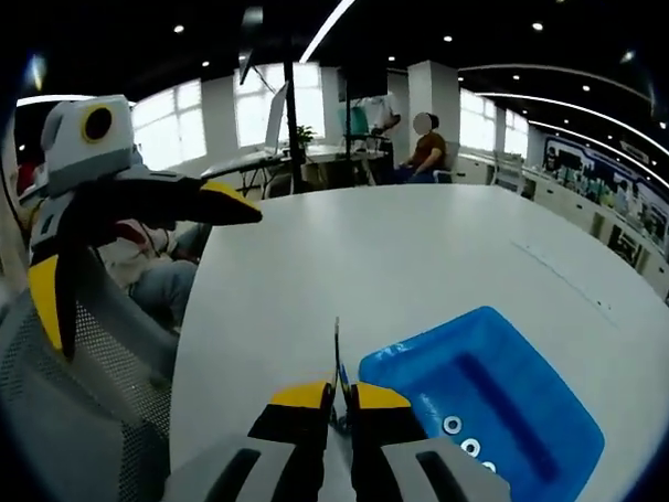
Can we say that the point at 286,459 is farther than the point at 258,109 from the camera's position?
No

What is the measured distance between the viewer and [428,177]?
182.8cm

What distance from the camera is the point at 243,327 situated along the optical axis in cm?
21.6

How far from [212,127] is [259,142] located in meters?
0.92

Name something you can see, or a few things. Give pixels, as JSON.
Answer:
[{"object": "tweezers", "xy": [336, 358]}]

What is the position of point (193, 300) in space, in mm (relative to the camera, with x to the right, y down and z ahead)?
(-179, 59, 252)

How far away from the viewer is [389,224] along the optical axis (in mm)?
433

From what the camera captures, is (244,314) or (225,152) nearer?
(244,314)

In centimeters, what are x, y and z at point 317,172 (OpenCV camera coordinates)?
(-20.2, -92.4, 263.4)

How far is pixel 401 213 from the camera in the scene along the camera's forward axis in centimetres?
48.6

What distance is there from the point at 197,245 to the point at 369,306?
987 millimetres

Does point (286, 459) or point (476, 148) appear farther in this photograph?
point (476, 148)

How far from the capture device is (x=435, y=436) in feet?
0.36

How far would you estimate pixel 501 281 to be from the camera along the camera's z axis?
262mm

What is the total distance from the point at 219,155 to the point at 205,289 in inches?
158.09

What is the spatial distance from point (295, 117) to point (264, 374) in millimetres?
794

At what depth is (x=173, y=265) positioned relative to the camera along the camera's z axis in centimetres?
62.1

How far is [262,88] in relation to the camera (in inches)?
122.93
